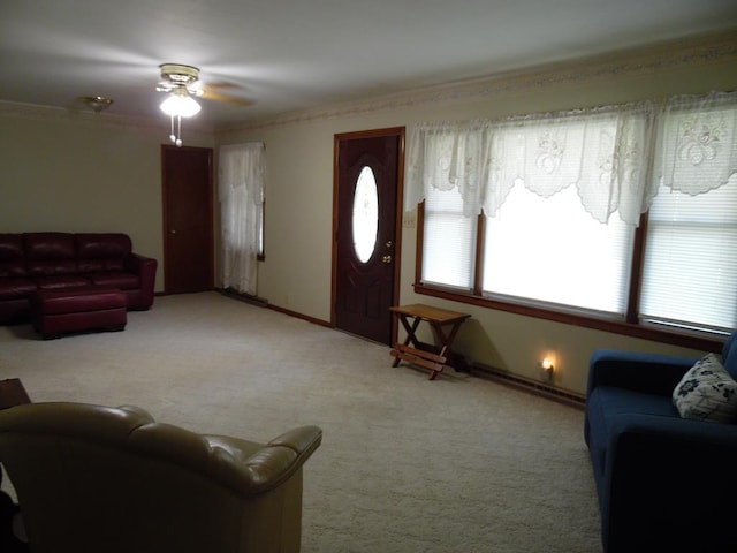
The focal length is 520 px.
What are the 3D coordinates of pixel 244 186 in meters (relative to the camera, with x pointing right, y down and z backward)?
(-1.66, -1.21, -6.91)

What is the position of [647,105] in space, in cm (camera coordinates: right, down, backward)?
(175, -107, -323)

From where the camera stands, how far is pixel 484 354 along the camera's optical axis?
4.30m

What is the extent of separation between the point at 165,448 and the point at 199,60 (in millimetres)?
3251

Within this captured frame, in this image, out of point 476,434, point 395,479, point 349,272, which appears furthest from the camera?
point 349,272

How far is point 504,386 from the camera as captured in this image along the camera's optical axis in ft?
13.3

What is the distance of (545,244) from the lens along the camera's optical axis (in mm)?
3869

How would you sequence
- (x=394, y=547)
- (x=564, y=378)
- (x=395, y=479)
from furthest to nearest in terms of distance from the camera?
1. (x=564, y=378)
2. (x=395, y=479)
3. (x=394, y=547)

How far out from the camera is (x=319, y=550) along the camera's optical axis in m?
2.10

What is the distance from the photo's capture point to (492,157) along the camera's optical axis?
4.08 m

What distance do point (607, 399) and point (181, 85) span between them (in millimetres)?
3795

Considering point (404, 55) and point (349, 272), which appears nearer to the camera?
point (404, 55)

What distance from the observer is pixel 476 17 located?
277 centimetres

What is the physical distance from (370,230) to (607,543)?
3.71 metres

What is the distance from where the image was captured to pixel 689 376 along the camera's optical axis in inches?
95.9

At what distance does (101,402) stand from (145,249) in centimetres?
408

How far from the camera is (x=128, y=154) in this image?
6855mm

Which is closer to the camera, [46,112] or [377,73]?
[377,73]

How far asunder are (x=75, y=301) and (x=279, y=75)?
9.87ft

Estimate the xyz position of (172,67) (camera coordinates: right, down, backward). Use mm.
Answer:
(-1482, -1577, -3893)

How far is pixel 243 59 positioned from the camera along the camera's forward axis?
3.71 m

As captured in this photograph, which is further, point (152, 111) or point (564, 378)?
point (152, 111)

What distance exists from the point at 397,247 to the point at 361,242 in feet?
1.78
